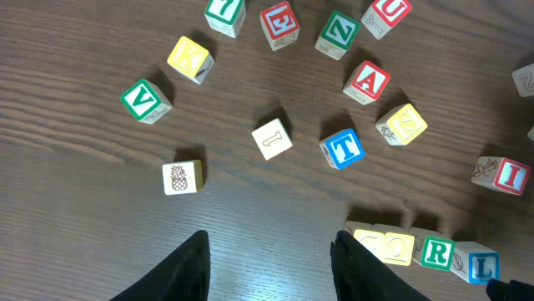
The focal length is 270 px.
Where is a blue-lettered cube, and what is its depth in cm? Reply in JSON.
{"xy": [342, 147], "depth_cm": 25.9}
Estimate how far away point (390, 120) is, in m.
0.259
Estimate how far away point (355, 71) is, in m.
0.269
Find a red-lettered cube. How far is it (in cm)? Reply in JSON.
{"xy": [370, 79], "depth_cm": 25.8}
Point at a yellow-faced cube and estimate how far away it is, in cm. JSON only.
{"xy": [189, 59], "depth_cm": 25.5}
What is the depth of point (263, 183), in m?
0.289
